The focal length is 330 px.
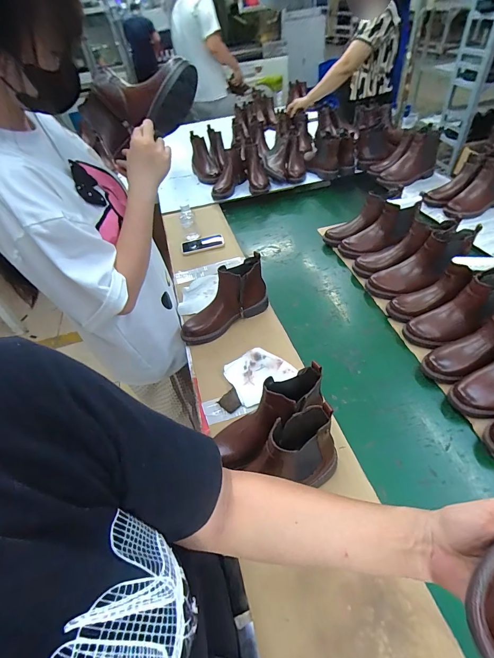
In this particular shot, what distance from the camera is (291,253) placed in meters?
1.141

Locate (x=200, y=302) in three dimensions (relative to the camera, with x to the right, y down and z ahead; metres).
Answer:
(-0.139, -0.079, 0.963)

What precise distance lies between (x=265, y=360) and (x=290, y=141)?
3.548ft

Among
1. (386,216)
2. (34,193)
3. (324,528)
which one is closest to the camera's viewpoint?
(324,528)

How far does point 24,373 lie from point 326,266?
964 millimetres

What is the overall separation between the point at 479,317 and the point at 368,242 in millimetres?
428

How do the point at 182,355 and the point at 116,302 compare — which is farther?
the point at 182,355

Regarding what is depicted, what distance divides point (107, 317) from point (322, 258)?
28.60 inches

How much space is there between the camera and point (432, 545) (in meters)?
0.298

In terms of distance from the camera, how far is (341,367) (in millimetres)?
777

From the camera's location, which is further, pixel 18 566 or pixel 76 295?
pixel 76 295

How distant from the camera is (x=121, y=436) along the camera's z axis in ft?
0.775

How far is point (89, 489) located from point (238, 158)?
158.8 centimetres

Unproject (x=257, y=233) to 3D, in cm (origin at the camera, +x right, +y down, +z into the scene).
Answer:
(4.3, -38.3, 130.2)

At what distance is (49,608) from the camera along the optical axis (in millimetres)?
180

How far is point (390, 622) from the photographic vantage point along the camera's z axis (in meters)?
0.440

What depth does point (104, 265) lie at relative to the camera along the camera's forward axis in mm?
606

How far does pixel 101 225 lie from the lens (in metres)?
0.621

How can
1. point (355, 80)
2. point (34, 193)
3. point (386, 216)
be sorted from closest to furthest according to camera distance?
point (34, 193) → point (386, 216) → point (355, 80)

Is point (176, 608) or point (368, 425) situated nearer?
point (176, 608)

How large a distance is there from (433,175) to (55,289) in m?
1.453

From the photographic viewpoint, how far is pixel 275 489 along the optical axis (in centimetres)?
35.9

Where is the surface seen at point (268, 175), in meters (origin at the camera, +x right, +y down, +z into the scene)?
(0.096, -0.674, 1.425)
